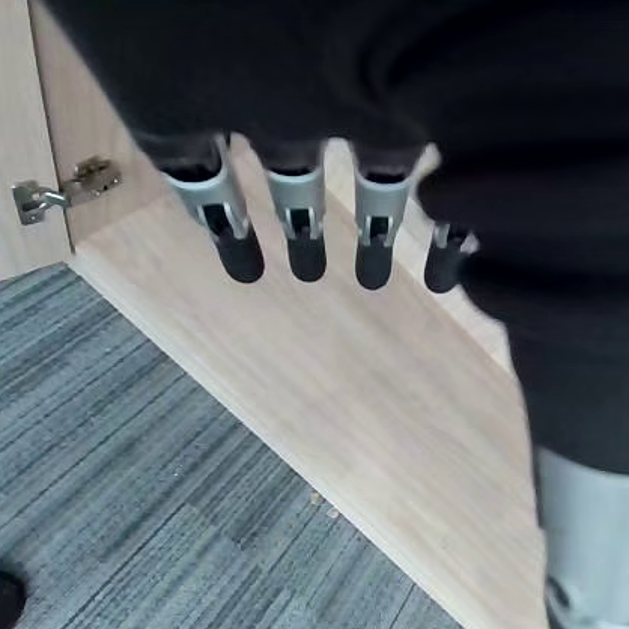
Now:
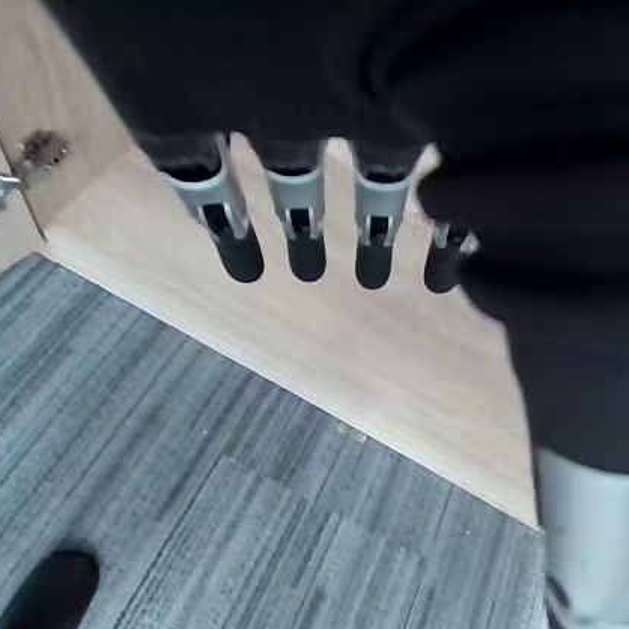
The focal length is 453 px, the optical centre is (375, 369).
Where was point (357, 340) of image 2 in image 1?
[351, 414]
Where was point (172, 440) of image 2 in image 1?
[141, 476]
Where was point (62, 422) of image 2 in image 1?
[36, 434]
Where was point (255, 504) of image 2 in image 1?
[205, 563]
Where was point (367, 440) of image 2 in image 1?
[338, 517]
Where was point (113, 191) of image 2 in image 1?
[153, 224]
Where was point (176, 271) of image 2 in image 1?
[192, 310]
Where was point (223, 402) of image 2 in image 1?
[203, 447]
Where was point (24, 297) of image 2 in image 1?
[38, 301]
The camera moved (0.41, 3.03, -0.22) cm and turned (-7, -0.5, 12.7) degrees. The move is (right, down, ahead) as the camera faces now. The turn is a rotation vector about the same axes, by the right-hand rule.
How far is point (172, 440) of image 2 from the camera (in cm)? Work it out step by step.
Same point in image 1: (141, 476)
Lens distortion: small
With the camera's turn undone = (141, 476) rotated by (7, 0.5, -12.7) degrees = (175, 465)
Parallax in y = 465 − 440 = 25 px
Pixels from centre = 465 − 369 = 96 px
Depth = (focal length × move down − pixels from centre × move ahead) ÷ parallax = (453 × 3.03 − 96 × (-0.22)) ÷ 25 = (1372.59 − (-21.12)) ÷ 25 = 1393.71 ÷ 25 = 55.7 cm
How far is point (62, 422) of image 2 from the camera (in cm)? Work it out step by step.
Same point in image 1: (36, 434)
Lens distortion: small
With the camera's turn undone = (36, 434) rotated by (7, 0.5, -12.7) degrees = (65, 449)
Parallax in y = 449 − 422 = 27 px
Pixels from centre = 449 − 369 = 80 px
Depth = (focal length × move down − pixels from centre × move ahead) ÷ parallax = (453 × 3.03 − 80 × (-0.22)) ÷ 27 = (1372.59 − (-17.6)) ÷ 27 = 1390.19 ÷ 27 = 51.5 cm
